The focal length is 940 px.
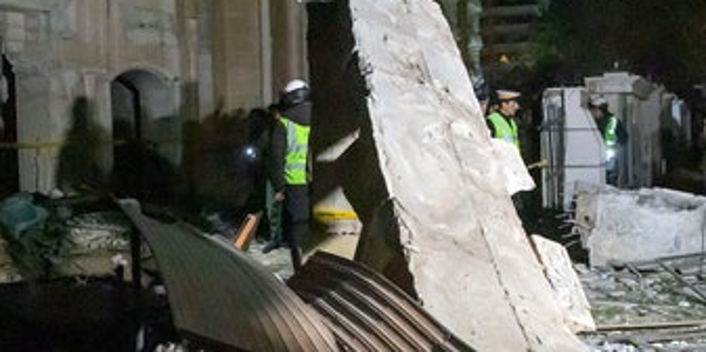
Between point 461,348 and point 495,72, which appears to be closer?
point 461,348

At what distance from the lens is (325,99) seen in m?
7.46

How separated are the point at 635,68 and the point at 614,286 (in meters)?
29.0

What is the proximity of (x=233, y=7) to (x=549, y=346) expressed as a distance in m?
13.6

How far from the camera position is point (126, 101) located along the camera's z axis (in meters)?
17.1

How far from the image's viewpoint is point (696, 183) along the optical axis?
1613 cm

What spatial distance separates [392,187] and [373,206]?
262mm

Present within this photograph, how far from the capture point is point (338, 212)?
298 inches

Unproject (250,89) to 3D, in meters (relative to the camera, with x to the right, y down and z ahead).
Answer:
(-2.01, -1.70, 18.14)

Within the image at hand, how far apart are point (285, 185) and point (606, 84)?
7.30 m

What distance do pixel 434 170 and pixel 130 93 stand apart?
11.7m

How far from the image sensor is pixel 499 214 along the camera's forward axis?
675cm

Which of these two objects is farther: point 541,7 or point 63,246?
point 541,7

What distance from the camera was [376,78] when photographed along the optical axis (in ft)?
21.4

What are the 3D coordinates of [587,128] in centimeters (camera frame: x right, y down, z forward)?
(330, -68, 1366)

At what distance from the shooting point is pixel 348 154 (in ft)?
22.9

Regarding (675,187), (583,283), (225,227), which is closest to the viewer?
(583,283)

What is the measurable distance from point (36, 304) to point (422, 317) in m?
3.70

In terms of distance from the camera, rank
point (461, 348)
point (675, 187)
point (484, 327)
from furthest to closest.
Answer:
point (675, 187) > point (484, 327) > point (461, 348)

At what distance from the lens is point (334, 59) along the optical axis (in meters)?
7.38

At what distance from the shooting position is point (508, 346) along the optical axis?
18.2ft

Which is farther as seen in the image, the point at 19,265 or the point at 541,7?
the point at 541,7

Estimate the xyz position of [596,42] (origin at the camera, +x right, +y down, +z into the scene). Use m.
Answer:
(9.78, -5.43, 38.93)
